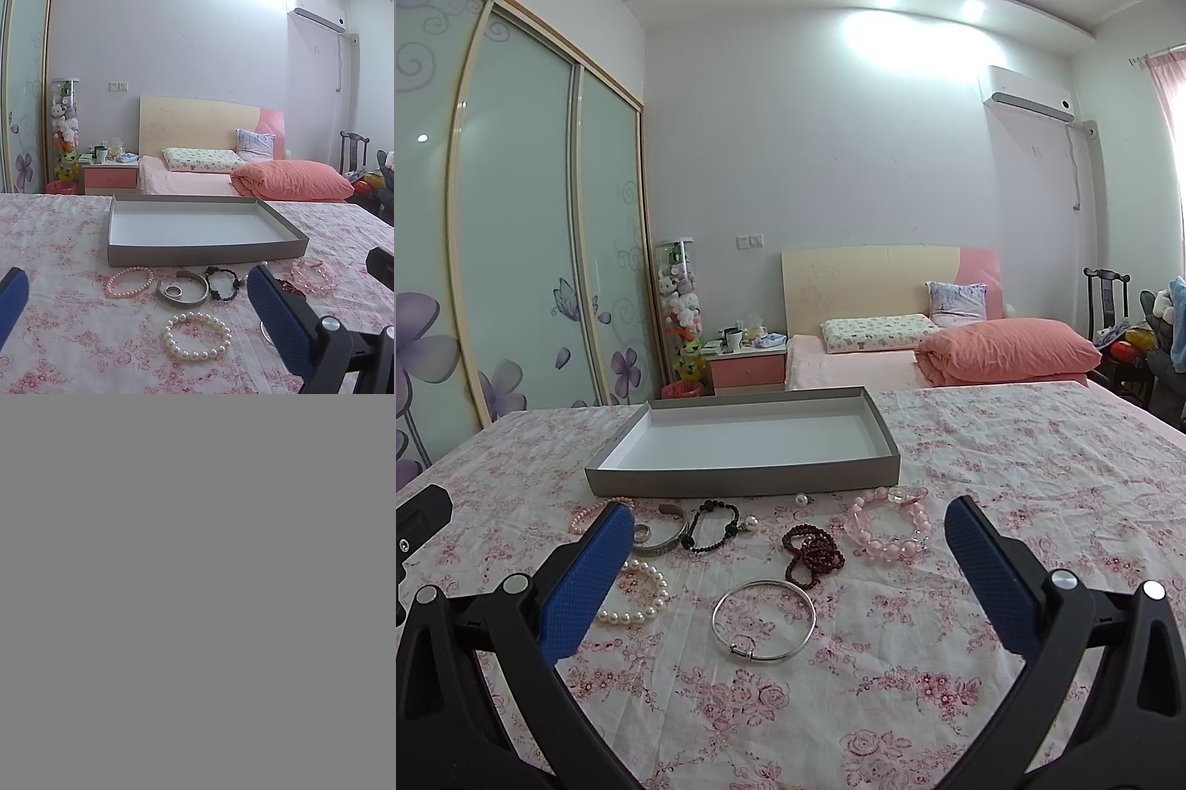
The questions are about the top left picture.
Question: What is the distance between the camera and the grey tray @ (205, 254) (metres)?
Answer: approx. 0.37 m

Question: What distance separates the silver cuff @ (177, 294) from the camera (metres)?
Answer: approx. 0.31 m

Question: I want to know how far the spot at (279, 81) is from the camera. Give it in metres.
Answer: approx. 2.54 m

